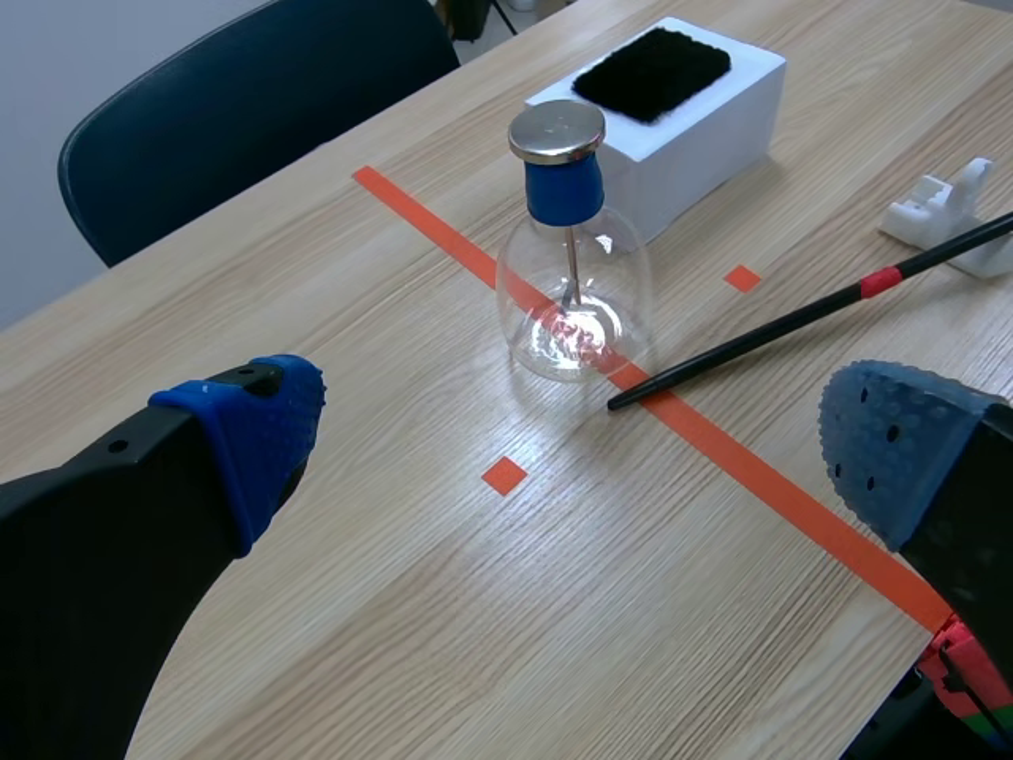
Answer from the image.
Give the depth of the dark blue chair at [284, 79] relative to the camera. 606 mm
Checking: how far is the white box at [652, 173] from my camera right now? 416 mm
